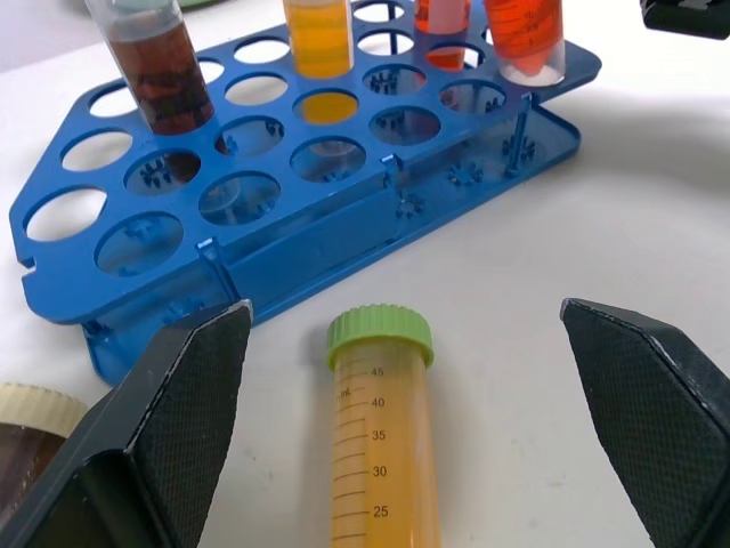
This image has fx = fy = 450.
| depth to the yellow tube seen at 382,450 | 118 millimetres |
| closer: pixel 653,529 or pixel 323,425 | pixel 653,529 |
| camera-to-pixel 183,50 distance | 169 millimetres |
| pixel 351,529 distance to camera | 110 millimetres |
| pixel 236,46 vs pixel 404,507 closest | pixel 404,507 |
